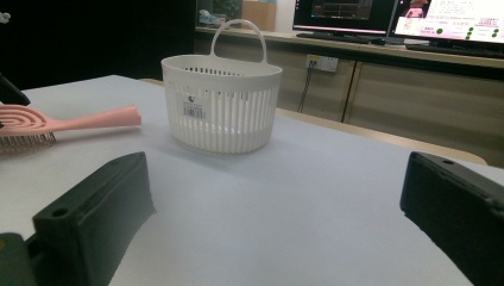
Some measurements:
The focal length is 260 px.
Estimate the true distance between the brush at (64, 123) and the basket at (222, 104). Give it in millimeters.
205 millimetres
the basket at (222, 104), width
Give it in millimeters.
146 millimetres
